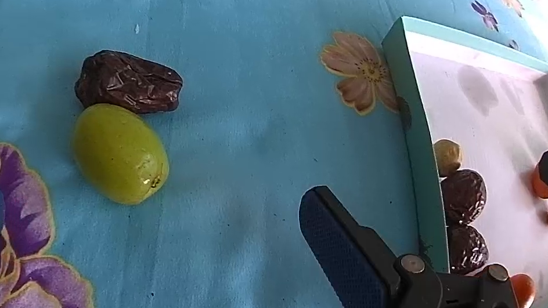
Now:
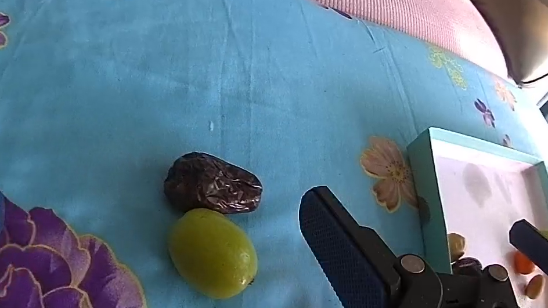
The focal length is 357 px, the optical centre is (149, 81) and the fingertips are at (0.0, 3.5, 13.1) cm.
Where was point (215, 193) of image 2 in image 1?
[118, 87]
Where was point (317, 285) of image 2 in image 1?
[258, 196]
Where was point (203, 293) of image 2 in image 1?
[109, 197]
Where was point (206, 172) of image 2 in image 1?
[108, 66]
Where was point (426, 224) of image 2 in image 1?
[408, 129]
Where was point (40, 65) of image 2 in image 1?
out of view
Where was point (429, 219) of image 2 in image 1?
[411, 121]
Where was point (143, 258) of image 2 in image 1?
[53, 163]
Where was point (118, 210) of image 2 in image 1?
[32, 117]
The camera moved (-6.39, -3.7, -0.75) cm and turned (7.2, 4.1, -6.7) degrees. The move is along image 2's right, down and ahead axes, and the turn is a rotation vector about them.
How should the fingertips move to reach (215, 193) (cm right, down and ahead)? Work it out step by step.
Match in image 1: (118, 87)
Lens distortion: small
Without the rotation = (118, 87) rotated by (-7.2, -4.1, 6.7) degrees = (89, 127)
Shift in x = 89 − 215 = -126 px
Pixels from centre = 89 − 149 = -60 px
Depth = (focal length × move right − pixels from centre × move ahead) / shift = (357 × (-6.39) − (-60) × (-0.75)) / (-126) = (-2281.23 − 45) / (-126) = -2326.23 / (-126) = 18.5 cm
Right of the camera ≈ 3.6 cm
Down from the camera ≈ 6.0 cm
Offset = (right, down, depth) − fingertips = (3.6, 6.0, 18.5) − (0.0, 3.5, 13.1) = (3.6, 2.5, 5.4) cm
Between the fingers? no
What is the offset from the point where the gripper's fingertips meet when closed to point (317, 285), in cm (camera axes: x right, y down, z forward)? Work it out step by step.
Match in image 1: (258, 196)
Lens distortion: too large to triangulate
Depth ≈ 16.9 cm
Right of the camera ≈ 10.0 cm
Down from the camera ≈ 12.1 cm
Offset = (right, down, depth) − fingertips = (10.0, 12.1, 16.9) − (0.0, 3.5, 13.1) = (10.0, 8.6, 3.8) cm
Between the fingers? no
